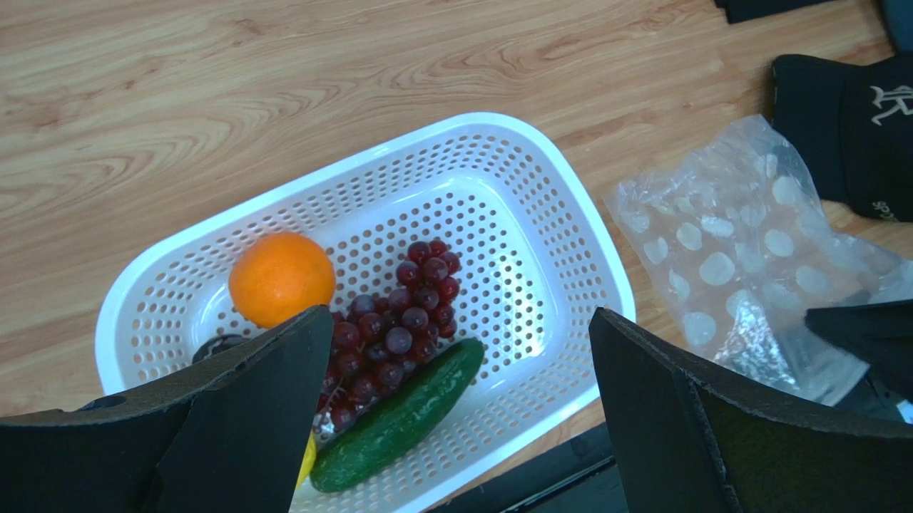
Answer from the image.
claw tip to the basket located at column 557, row 213 distance (m) ... 0.265
